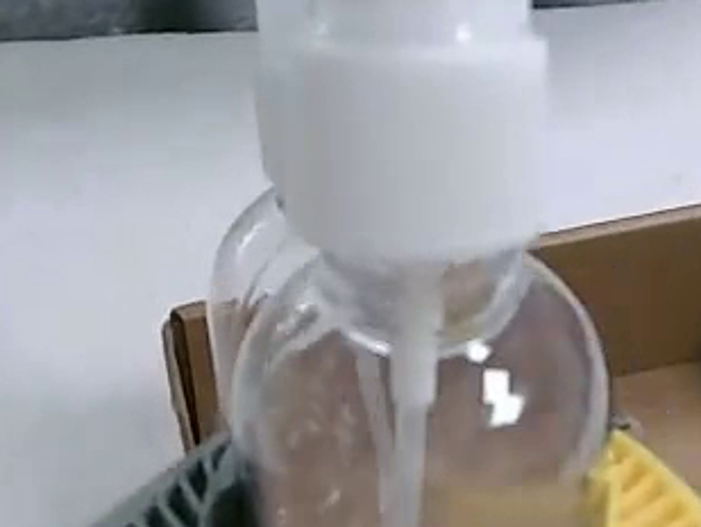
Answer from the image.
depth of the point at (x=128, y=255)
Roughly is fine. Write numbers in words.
three hundred one millimetres
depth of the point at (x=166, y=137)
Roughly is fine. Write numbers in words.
three hundred forty-five millimetres
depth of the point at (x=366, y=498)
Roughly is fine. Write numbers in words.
one hundred two millimetres
